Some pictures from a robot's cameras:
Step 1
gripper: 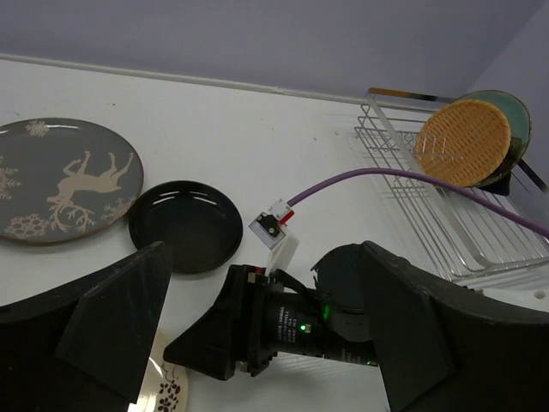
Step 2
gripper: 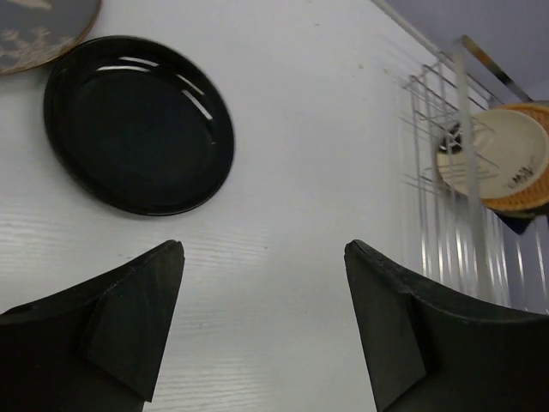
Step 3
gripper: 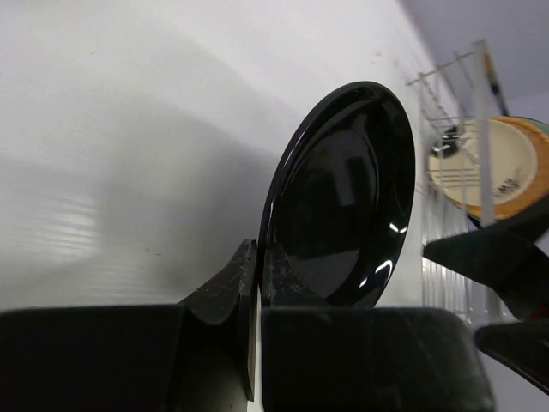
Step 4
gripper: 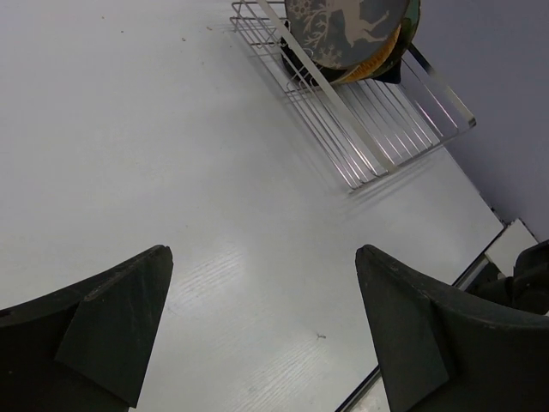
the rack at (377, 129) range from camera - 658 millimeters
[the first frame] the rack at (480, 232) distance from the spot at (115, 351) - 730 millimeters
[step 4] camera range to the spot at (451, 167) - 715 millimeters
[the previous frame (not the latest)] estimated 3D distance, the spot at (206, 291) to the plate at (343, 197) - 128 millimeters
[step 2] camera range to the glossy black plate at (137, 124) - 277 millimeters
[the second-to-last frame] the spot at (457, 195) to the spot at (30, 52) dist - 573 millimeters
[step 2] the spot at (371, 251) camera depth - 126 millimeters
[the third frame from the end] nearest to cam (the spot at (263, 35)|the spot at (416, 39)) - the spot at (263, 35)
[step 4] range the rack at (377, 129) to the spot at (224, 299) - 464 millimeters
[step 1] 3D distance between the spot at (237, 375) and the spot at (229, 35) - 602 millimeters
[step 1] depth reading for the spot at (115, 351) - 100 millimeters
